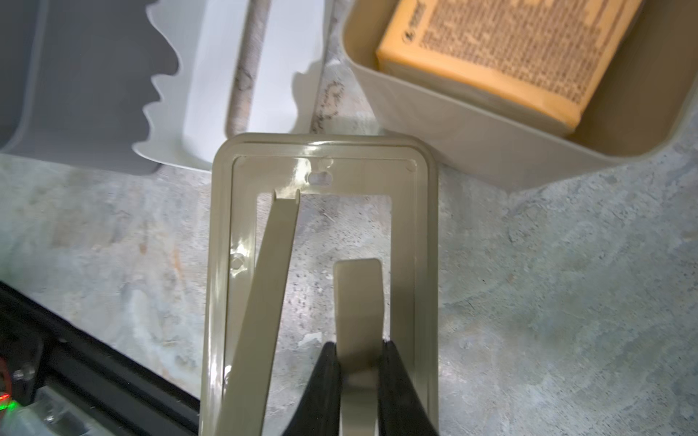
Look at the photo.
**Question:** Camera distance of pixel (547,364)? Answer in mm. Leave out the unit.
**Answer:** 153

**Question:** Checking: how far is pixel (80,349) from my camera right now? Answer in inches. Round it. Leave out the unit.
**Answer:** 9

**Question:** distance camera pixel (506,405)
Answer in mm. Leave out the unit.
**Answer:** 157

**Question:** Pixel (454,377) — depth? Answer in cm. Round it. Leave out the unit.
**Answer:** 16

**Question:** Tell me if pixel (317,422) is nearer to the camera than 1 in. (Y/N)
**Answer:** N

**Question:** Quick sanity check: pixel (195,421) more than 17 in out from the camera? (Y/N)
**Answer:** N

